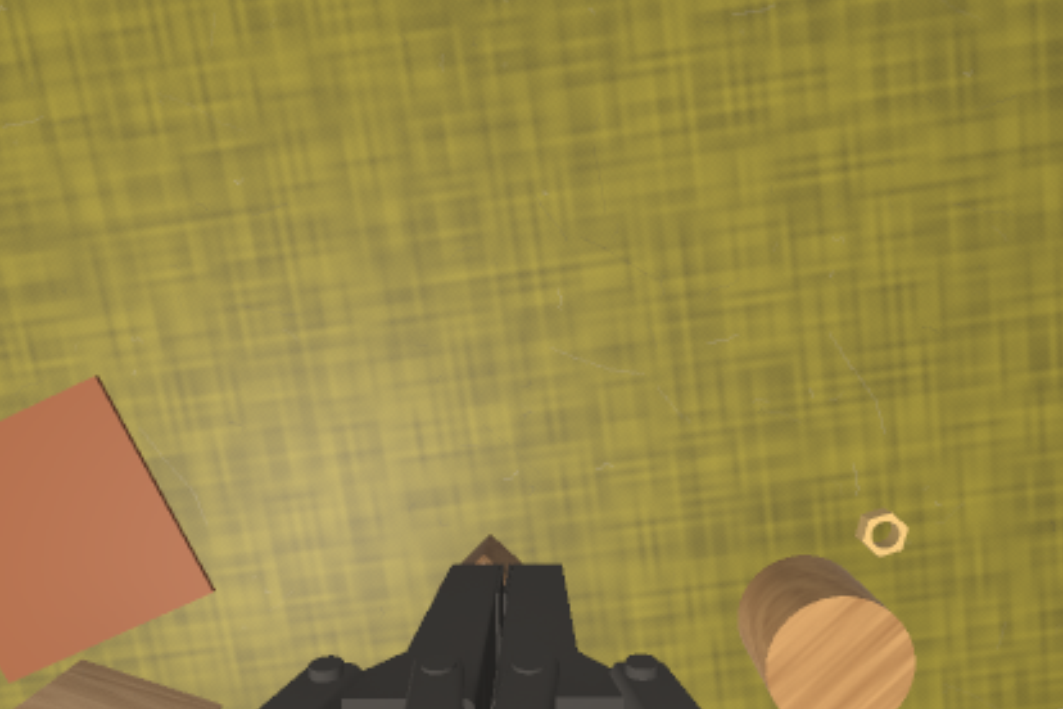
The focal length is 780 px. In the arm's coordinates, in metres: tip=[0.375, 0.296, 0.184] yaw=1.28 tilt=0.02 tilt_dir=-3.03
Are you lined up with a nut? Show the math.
Nut: pixel (889, 540)
Spot straight below the gripper: (529, 490)
Gap right in the picture ≈ 0.116 m
Gap up in the picture ≈ -0.017 m
Picture right, in the arm's axes = (cos(yaw), sin(yaw)) = (cos(1.28), sin(1.28)) = (0.287, 0.958)
Picture up, in the arm's axes = (-sin(yaw), cos(yaw)) = (-0.958, 0.287)
Move = gap right × picture right + gap up × picture up = 0.116 × (0.287, 0.958) + (-0.017) × (-0.958, 0.287) = (0.050, 0.106) m
Goal = tip + move = (0.375, 0.296) + (0.050, 0.106) = (0.425, 0.402) m
Distance to move = √(0.050² + 0.106²) = 0.117 m
Lined up (within 0.02 m)? 0.117 ≥ 0.02, so no
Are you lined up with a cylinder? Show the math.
Cylinder: pixel (825, 646)
Spot straight below the gripper: (529, 490)
Gap right in the picture ≈ 0.085 m
Gap up in the picture ≈ -0.037 m
Picture right, in the arm's axes = (cos(yaw), sin(yaw)) = (cos(1.28), sin(1.28)) = (0.287, 0.958)
Picture up, in the arm's axes = (-sin(yaw), cos(yaw)) = (-0.958, 0.287)
Move = gap right × picture right + gap up × picture up = 0.085 × (0.287, 0.958) + (-0.037) × (-0.958, 0.287) = (0.060, 0.071) m
Goal = tip + move = (0.375, 0.296) + (0.060, 0.071) = (0.435, 0.367) m
Distance to move = √(0.060² + 0.071²) = 0.093 m
Lined up (within 0.02 m)? 0.093 ≥ 0.02, so no
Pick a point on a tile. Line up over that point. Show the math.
Tile: pixel (52, 530)
Spot straight below the gripper: (529, 490)
Gap right in the picture ≈ -0.156 m
Gap up in the picture ≈ -0.012 m
Picture right, in the arm's axes = (cos(yaw), sin(yaw)) = (cos(1.28), sin(1.28)) = (0.287, 0.958)
Picture up, in the arm's axes = (-sin(yaw), cos(yaw)) = (-0.958, 0.287)
Move = gap right × picture right + gap up × picture up = -0.156 × (0.287, 0.958) + (-0.012) × (-0.958, 0.287) = (-0.033, -0.153) m
Goal = tip + move = (0.375, 0.296) + (-0.033, -0.153) = (0.342, 0.143) m
Distance to move = √((-0.033)² + (-0.153)²) = 0.157 m
Lined up before the move (within 0.02 m)? 0.157 ≥ 0.02, so no
